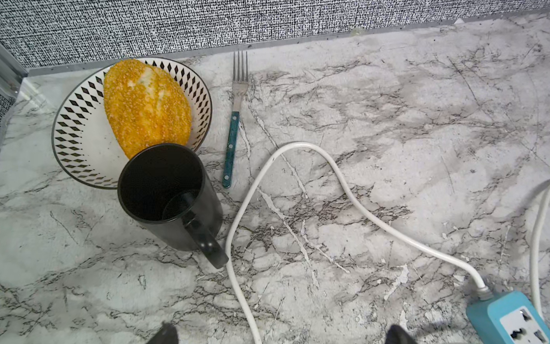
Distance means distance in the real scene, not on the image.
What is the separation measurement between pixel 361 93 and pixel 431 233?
0.22 metres

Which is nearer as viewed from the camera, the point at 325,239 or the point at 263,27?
the point at 325,239

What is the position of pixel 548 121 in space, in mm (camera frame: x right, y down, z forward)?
(412, -71, 396)

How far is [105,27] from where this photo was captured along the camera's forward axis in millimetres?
439

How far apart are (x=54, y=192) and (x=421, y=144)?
0.50 meters

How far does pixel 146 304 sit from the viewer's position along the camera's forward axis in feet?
0.91

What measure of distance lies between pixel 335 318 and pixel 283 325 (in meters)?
0.06

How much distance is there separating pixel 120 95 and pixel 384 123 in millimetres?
354

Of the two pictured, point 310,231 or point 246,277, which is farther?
point 310,231

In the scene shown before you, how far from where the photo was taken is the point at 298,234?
0.31 metres

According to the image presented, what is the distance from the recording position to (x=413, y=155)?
0.37m

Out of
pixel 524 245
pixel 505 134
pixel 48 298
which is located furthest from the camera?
pixel 505 134

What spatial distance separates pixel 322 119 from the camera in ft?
1.29

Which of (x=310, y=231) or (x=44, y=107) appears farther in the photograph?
(x=44, y=107)

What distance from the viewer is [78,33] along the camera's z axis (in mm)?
439

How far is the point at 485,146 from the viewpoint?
37.5 cm

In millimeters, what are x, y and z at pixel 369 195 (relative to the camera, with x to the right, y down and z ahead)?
(124, 30, 338)

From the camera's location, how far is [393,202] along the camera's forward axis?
0.33 m

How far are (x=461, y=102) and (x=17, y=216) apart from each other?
0.63 m

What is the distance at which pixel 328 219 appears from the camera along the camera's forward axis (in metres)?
0.32

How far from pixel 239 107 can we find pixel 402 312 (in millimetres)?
324

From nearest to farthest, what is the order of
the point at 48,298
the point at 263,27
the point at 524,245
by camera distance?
the point at 48,298
the point at 524,245
the point at 263,27

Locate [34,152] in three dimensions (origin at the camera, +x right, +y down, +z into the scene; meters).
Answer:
(-0.332, -0.024, 0.365)
